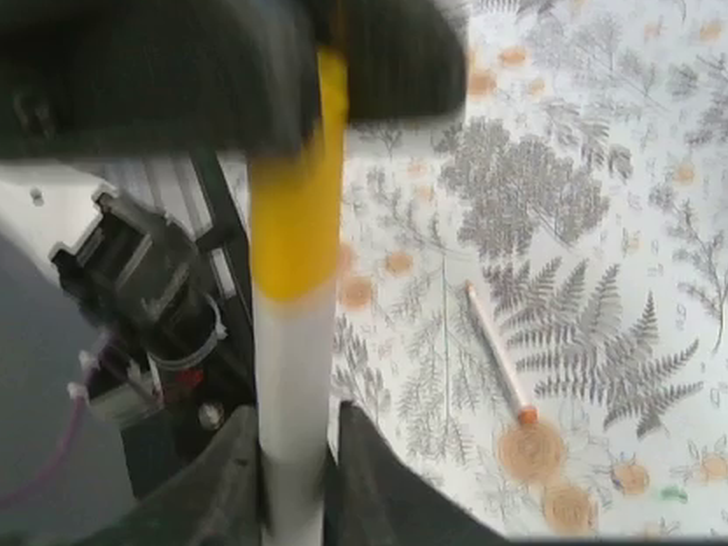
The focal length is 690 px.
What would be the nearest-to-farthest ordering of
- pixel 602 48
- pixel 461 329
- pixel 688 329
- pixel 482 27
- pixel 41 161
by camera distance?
pixel 41 161, pixel 688 329, pixel 461 329, pixel 602 48, pixel 482 27

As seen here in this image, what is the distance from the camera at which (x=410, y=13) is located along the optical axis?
0.078 metres

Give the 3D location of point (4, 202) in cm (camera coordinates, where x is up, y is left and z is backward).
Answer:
(4.3, 21.5, -39.9)

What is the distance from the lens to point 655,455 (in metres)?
0.396

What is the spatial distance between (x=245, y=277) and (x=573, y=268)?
0.251 meters

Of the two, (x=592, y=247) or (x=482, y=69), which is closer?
(x=592, y=247)

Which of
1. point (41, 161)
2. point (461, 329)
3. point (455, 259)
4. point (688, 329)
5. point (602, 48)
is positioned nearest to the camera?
point (41, 161)

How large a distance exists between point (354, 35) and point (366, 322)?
42.5 cm

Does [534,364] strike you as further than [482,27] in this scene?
No

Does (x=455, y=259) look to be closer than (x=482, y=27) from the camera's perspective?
Yes

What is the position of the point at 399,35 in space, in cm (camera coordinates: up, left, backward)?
(2.6, -0.4, -7.9)

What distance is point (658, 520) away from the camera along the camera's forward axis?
14.80 inches

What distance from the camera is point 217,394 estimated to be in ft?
1.644

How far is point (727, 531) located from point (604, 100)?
0.329 metres

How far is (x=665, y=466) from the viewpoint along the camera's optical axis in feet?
1.283

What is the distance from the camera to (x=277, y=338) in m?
0.105

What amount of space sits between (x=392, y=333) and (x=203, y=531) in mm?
416

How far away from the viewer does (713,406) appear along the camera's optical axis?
1.322 feet

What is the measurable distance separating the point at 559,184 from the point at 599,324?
121 millimetres

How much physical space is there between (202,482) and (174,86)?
0.054 metres

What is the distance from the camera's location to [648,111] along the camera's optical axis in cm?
53.7

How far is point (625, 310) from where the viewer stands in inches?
17.80

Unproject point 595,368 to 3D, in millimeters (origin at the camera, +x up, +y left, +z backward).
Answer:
(-60, -143, -435)
